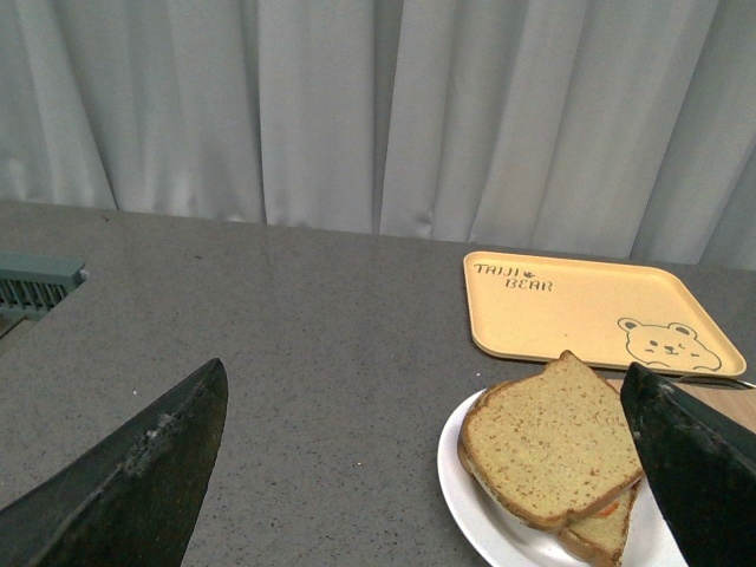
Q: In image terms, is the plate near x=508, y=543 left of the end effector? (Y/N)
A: N
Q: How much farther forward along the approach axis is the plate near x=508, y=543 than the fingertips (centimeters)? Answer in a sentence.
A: The fingertips would draw level with the plate near x=508, y=543 after a forward move of 11.5 cm.
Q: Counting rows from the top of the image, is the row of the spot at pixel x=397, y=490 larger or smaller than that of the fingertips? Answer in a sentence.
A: The row number is larger for the spot at pixel x=397, y=490.
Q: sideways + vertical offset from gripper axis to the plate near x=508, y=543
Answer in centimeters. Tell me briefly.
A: It's 8.1 cm to the right and 24.9 cm down.
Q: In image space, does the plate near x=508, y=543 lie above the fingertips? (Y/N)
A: N.
